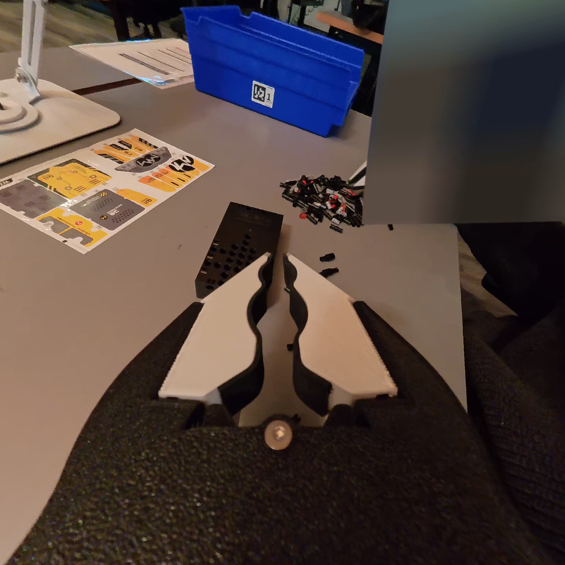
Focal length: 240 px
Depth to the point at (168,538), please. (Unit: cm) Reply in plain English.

4 cm from the camera.

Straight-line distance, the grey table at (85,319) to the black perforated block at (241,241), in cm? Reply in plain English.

About 13 cm apart.

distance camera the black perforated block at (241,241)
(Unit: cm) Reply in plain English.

22 cm from the camera.

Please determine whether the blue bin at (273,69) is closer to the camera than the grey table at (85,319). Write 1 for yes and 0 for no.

0

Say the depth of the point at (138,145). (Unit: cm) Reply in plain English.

It's 31 cm away.

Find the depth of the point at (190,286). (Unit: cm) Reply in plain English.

Its depth is about 21 cm.

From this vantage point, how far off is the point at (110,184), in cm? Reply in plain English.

Somewhere near 26 cm.

